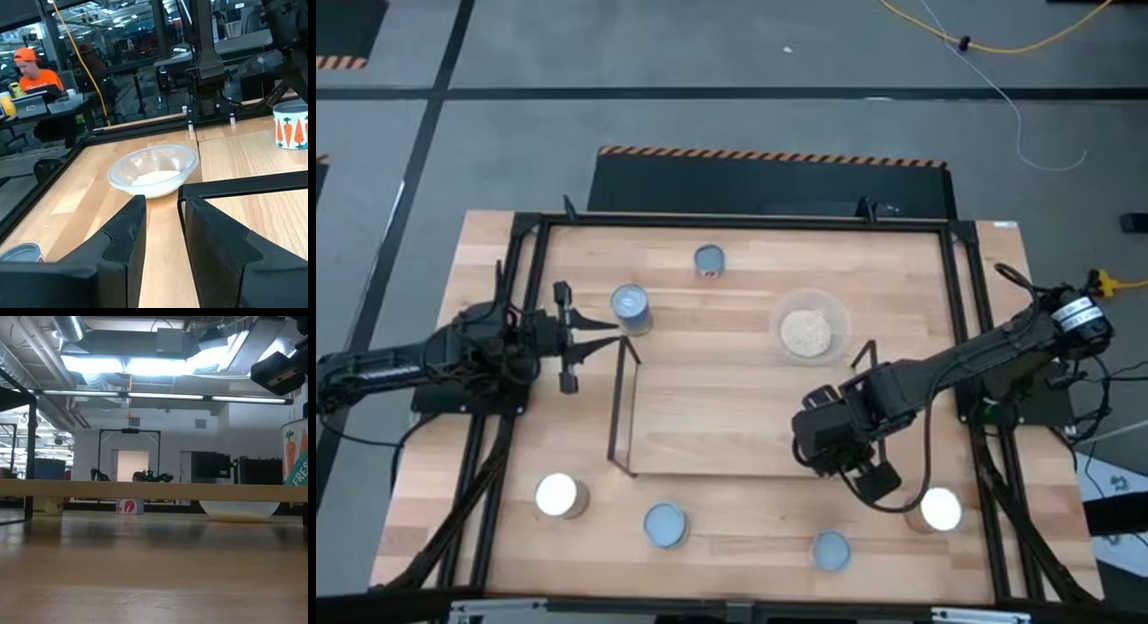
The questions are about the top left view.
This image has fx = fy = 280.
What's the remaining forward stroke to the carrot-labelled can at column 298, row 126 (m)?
0.29 metres

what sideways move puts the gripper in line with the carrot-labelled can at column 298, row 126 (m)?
0.22 metres right

